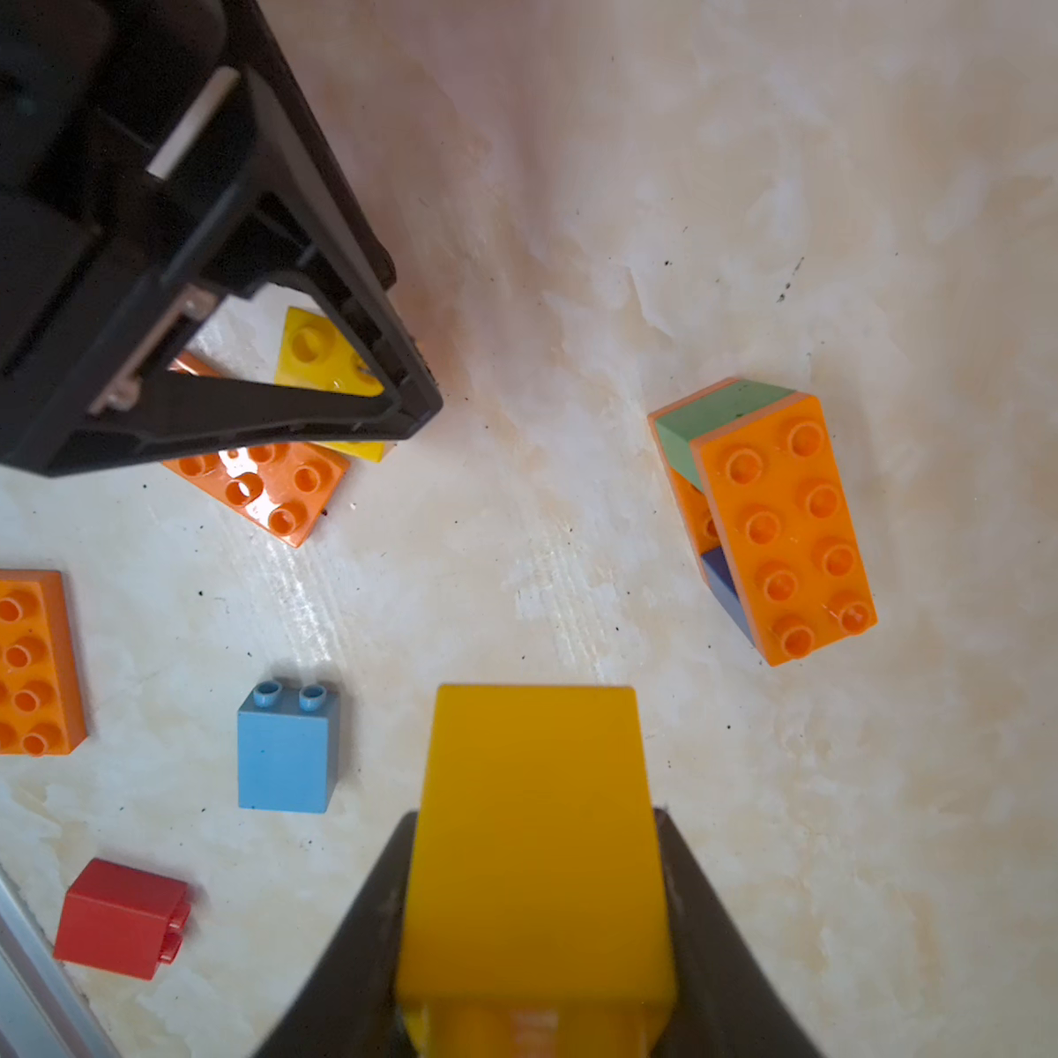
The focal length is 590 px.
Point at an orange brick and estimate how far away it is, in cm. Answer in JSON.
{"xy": [3, 607], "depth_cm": 20.0}
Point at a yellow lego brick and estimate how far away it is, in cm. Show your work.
Pixel: (537, 960)
Edges: (410, 871), (661, 871)
Apparent size = 661 − 410 = 251 px
True size ≈ 3.1 cm
Distance = focal length × true size ÷ apparent size = 590 × 3.1 ÷ 251 = 7.3 cm
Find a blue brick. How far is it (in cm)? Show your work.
Pixel: (285, 736)
Edges: (237, 743), (337, 748)
Apparent size = √((337 − 237)² + (748 − 743)²) = 100 px
True size ≈ 3.6 cm
Distance = focal length × true size ÷ apparent size = 590 × 3.6 ÷ 100 = 21.2 cm
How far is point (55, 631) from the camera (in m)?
0.207
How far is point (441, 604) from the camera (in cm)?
22.0
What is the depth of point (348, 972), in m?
0.066
